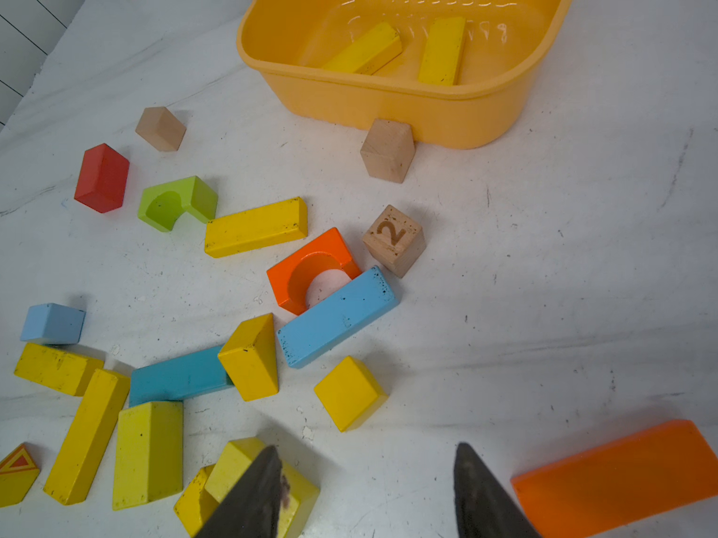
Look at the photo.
If you removed whichever of the blue bar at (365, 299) or the yellow block at (82, 451) is further left in the image, which would remain?
the blue bar
In a photo editor, should I drag the yellow block at (82, 451) left or right to bring it horizontally closer to the blue bar?
right
Would the yellow block at (82, 451) have a smaller row number than the blue bar in an image array where row 0 is the top?
no
